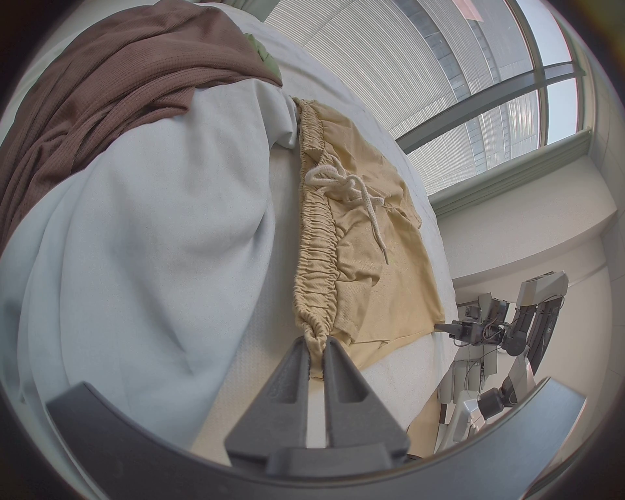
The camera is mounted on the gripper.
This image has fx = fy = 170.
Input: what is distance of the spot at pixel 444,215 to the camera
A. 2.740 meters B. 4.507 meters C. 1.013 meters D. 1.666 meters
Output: D
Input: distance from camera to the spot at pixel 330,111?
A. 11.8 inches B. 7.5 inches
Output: B
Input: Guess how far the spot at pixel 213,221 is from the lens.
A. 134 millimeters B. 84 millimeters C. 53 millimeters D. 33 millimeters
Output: B
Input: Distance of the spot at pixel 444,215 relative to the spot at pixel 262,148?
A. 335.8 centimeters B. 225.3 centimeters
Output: B
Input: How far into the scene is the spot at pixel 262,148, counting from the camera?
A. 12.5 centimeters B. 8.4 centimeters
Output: A
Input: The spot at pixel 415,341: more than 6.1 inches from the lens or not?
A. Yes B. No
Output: A
